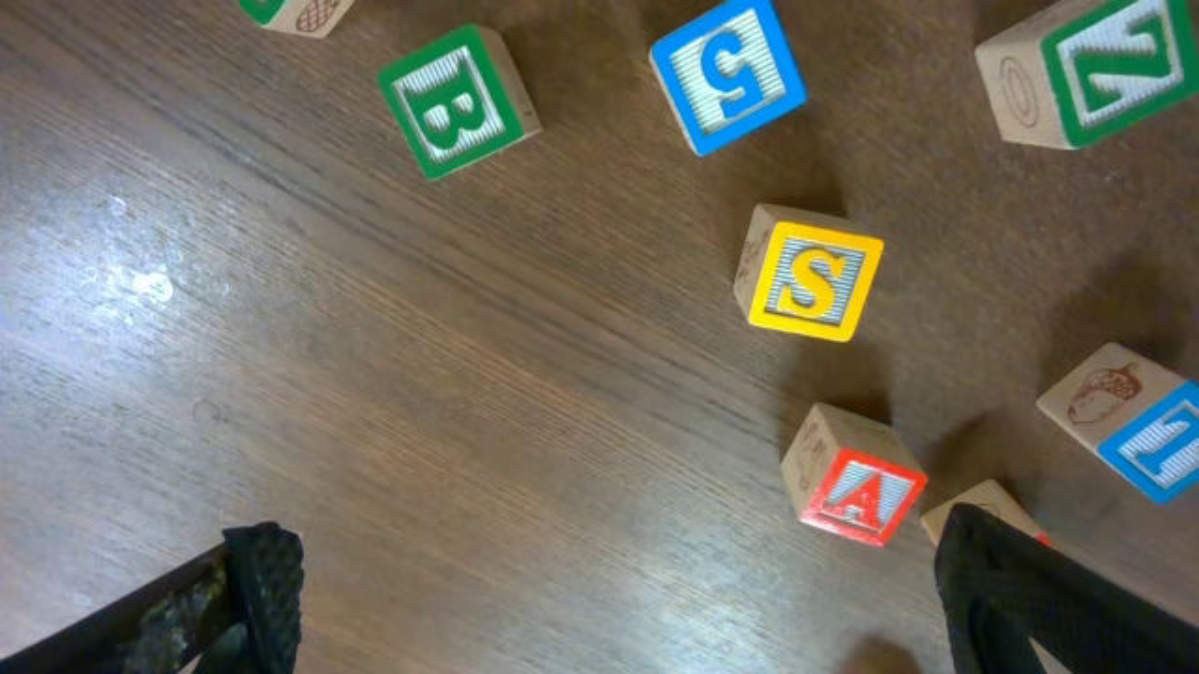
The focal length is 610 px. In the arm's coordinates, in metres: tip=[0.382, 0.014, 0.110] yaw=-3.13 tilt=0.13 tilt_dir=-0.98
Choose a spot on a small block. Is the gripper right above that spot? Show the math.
Small block: at (810, 263)
Spot straight below the gripper: (623, 319)
Error right in the picture ≈ 0.051 m
Error up in the picture ≈ 0.028 m
Picture right, in the arm's axes = (cos(yaw), sin(yaw)) = (cos(-3.13), sin(-3.13)) = (-1.000, -0.012)
Picture up, in the arm's axes = (-sin(yaw), cos(yaw)) = (0.012, -1.000)
Move = error right * picture right + error up * picture up = 0.051 * (-1.000, -0.012) + 0.028 * (0.012, -1.000) = (-0.051, -0.029) m
Target = tip + move = (0.382, 0.014) + (-0.051, -0.029) = (0.331, -0.015) m
Distance to move = sqrt((-0.051)^2 + (-0.029)^2) = 0.059 m
Lined up (within 0.02 m)? 0.059 >= 0.02, so no
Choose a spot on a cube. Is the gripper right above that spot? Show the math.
Cube: at (1093, 66)
Spot straight below the gripper: (623, 319)
Error right in the picture ≈ 0.111 m
Error up in the picture ≈ 0.078 m
Picture right, in the arm's axes = (cos(yaw), sin(yaw)) = (cos(-3.13), sin(-3.13)) = (-1.000, -0.012)
Picture up, in the arm's axes = (-sin(yaw), cos(yaw)) = (0.012, -1.000)
Move = error right * picture right + error up * picture up = 0.111 * (-1.000, -0.012) + 0.078 * (0.012, -1.000) = (-0.110, -0.079) m
Target = tip + move = (0.382, 0.014) + (-0.110, -0.079) = (0.272, -0.065) m
Distance to move = sqrt((-0.110)^2 + (-0.079)^2) = 0.135 m
Lined up (within 0.02 m)? 0.135 >= 0.02, so no
